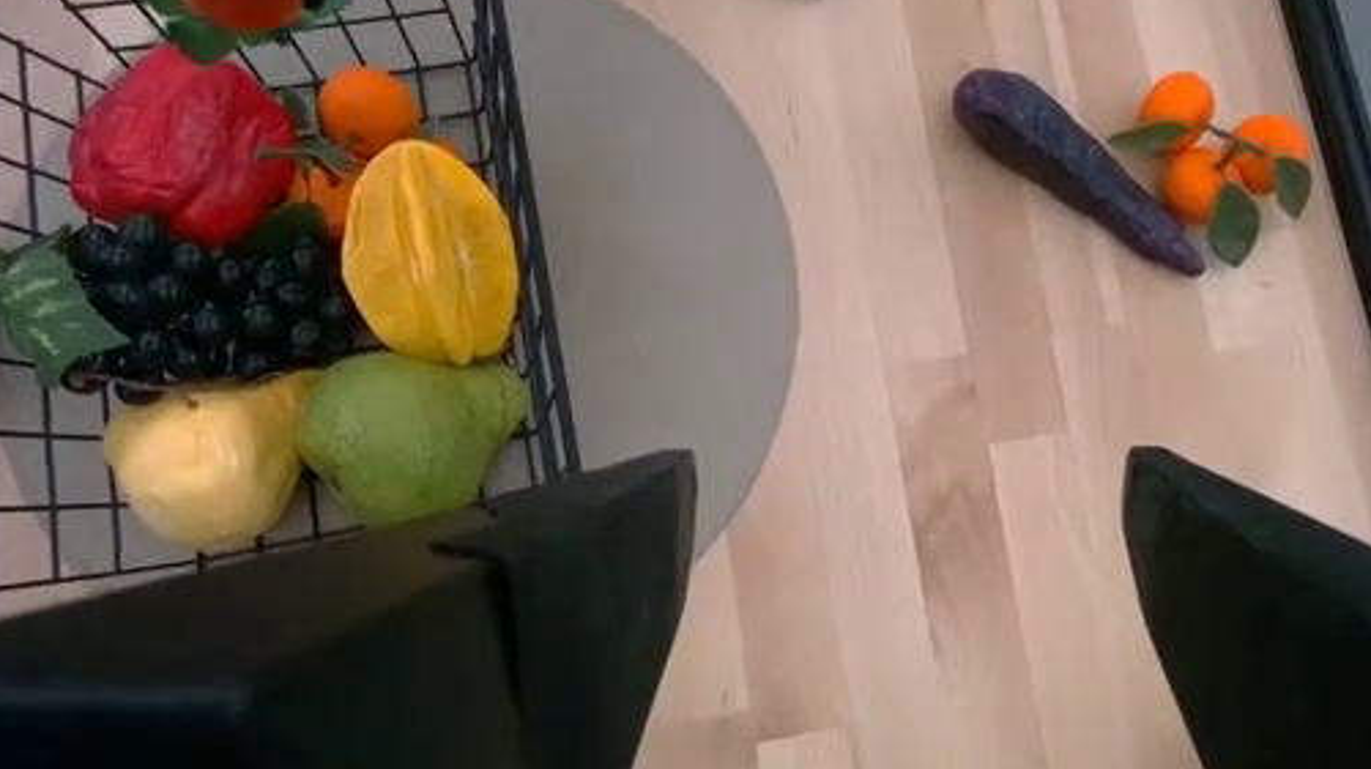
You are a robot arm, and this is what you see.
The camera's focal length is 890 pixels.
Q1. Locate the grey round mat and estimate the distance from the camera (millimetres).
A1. [669, 264], 461 millimeters

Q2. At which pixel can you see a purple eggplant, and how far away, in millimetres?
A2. [1079, 168], 472 millimeters

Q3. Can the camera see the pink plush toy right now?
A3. No.

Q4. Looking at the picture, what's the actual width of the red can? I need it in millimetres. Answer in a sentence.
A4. I can't see the red can here.

